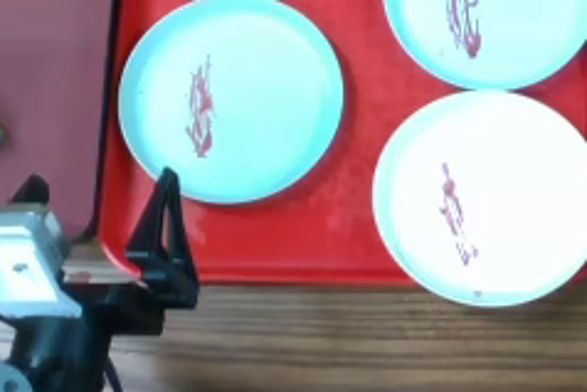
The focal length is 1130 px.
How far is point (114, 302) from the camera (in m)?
0.672
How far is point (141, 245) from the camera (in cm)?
68.3
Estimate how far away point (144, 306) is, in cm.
71.3
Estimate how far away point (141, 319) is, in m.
0.699
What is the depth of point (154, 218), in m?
0.700
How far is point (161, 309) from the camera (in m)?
0.727
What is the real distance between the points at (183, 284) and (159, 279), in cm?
2.3
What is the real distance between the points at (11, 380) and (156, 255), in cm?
11.8
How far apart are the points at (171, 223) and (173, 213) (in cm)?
0.7
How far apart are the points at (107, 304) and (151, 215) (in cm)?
6.1
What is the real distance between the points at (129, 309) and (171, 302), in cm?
4.7
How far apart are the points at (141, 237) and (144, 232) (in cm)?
0.4
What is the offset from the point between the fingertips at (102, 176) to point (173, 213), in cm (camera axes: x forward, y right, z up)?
-2.1, 5.2, -2.4
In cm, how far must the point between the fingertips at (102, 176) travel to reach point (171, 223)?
6.3
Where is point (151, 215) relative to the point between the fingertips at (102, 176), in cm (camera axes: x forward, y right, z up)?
-5.3, 4.5, -2.3
